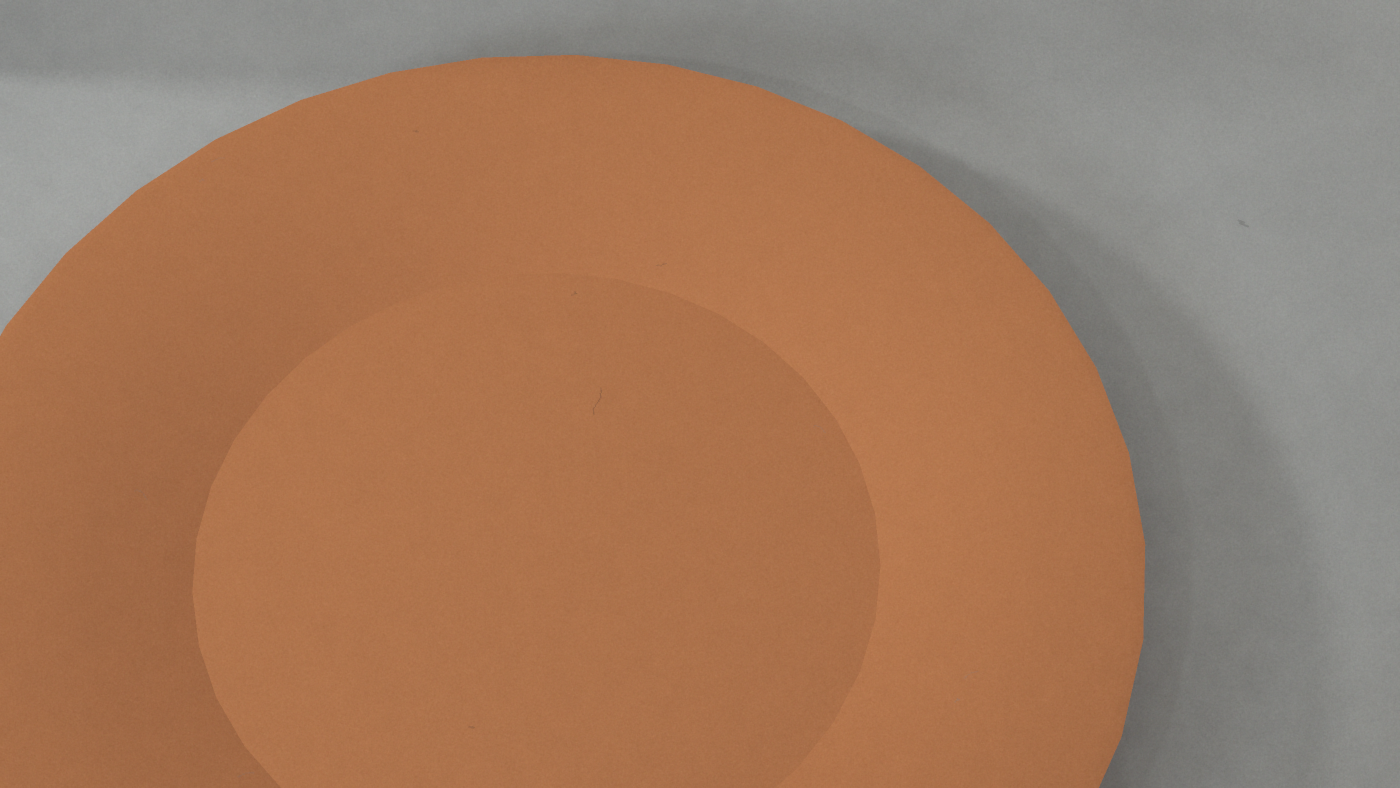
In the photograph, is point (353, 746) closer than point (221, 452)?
Yes

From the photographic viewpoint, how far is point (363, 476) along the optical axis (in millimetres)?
475

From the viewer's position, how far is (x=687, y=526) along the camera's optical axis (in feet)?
1.541

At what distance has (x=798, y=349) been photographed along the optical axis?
492mm

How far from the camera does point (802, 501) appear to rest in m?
0.473

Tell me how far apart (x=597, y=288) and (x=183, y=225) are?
0.092 m

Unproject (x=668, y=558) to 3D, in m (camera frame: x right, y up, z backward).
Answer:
(-0.007, -0.034, -0.466)

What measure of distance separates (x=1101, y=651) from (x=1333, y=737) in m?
0.052

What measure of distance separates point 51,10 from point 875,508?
0.240 metres

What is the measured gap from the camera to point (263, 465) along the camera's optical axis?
476 millimetres

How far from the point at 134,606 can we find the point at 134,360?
0.057 m

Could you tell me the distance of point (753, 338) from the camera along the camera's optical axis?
19.49 inches

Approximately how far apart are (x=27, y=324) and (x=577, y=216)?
122mm

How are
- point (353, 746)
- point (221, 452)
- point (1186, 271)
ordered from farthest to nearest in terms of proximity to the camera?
point (1186, 271), point (221, 452), point (353, 746)

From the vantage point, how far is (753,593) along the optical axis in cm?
46.1

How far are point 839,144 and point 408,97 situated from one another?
0.099 metres

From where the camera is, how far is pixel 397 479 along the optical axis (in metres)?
0.475

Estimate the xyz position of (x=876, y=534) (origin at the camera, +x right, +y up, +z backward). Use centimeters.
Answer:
(3.7, -2.9, -46.9)

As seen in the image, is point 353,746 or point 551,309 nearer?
point 353,746

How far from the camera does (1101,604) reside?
44.8 cm

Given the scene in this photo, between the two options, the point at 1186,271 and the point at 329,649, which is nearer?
the point at 329,649

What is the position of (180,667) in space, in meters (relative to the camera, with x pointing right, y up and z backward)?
(-0.104, -0.055, -0.449)

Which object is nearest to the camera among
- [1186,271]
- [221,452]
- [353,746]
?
[353,746]
